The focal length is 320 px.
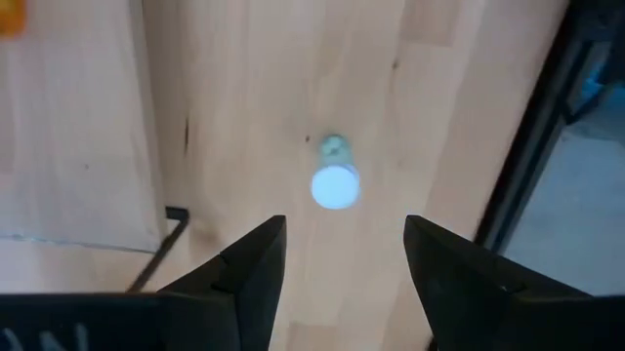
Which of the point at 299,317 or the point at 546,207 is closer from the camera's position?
the point at 546,207

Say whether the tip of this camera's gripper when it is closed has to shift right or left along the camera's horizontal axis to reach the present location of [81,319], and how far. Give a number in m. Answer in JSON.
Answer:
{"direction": "left", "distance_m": 0.037}

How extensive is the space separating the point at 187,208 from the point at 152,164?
0.228 ft

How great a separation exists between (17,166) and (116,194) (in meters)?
0.062

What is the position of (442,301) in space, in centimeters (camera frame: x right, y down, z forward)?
(3.2, 3.1, 7.9)

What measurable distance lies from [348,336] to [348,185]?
20.8 cm

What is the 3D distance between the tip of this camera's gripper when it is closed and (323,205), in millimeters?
71

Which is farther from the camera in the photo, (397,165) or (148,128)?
(397,165)

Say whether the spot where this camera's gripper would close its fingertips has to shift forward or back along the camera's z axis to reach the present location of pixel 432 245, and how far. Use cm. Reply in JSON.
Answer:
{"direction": "back", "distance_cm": 2.6}

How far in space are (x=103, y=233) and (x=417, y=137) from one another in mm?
228

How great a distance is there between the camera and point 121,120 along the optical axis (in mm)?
180

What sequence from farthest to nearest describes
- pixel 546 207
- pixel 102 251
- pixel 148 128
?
pixel 102 251, pixel 546 207, pixel 148 128

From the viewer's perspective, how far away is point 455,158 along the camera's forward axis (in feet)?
0.756

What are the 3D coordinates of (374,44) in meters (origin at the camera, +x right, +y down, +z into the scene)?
(0.037, -0.085, 0.199)

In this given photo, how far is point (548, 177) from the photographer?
0.233m

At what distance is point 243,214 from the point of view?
0.843 feet

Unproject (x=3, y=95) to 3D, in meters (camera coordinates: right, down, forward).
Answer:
(-0.175, -0.047, 0.176)

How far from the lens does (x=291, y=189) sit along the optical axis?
0.245 meters

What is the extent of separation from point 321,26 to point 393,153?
0.099 metres

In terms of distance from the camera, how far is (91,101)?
0.578 feet

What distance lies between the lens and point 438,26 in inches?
7.61

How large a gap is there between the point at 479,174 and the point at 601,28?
10.8 cm

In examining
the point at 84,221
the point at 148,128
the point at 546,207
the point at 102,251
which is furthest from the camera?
the point at 102,251

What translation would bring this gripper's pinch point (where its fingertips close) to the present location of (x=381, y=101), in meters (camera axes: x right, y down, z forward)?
(0.035, -0.071, 0.104)

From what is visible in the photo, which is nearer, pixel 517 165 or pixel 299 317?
pixel 517 165

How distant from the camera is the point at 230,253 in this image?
0.076 meters

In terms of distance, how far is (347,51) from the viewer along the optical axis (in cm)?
20.1
